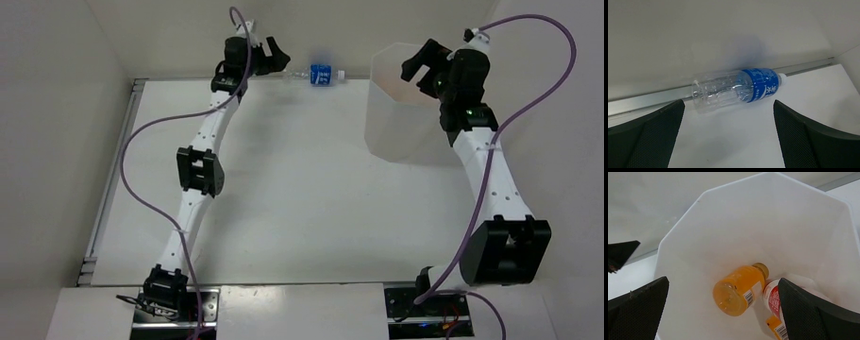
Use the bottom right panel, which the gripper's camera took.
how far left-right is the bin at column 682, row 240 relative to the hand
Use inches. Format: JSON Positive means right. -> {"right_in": -2.2}
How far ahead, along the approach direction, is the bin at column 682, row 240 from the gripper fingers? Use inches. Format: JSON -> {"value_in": 3.7}
